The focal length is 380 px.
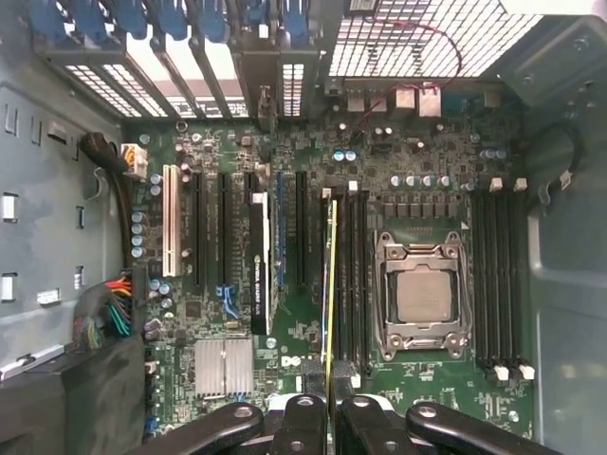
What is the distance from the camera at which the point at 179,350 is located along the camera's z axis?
29.6cm

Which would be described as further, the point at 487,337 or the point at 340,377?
the point at 487,337

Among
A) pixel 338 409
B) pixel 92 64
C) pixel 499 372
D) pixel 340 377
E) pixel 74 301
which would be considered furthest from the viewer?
pixel 499 372

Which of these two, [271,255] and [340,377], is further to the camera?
[271,255]

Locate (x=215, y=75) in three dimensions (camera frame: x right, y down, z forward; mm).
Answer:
(-52, -96, 227)

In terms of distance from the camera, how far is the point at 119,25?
0.18 m

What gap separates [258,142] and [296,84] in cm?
7.8

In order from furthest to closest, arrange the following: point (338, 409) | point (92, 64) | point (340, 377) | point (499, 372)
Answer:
point (499, 372)
point (92, 64)
point (340, 377)
point (338, 409)

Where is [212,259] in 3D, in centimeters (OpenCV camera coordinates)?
(-7.1, 2.1, 30.1)

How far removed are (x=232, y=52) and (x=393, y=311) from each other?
0.714 feet

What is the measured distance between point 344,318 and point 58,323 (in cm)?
19.5

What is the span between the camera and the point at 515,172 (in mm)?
312

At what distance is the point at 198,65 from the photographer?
0.704 feet

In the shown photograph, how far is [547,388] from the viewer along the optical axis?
0.29 m

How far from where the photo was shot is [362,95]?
293mm

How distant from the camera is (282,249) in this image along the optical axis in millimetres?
303

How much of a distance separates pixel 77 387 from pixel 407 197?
256 mm

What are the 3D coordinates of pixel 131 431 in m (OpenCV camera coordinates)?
(-0.114, 0.133, 0.249)

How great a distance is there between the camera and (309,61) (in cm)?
20.9

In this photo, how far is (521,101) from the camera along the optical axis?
31.3 centimetres

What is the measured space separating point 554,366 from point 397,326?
0.12 m

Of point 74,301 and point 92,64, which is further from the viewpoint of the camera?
point 74,301

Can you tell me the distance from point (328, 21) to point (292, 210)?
0.15m
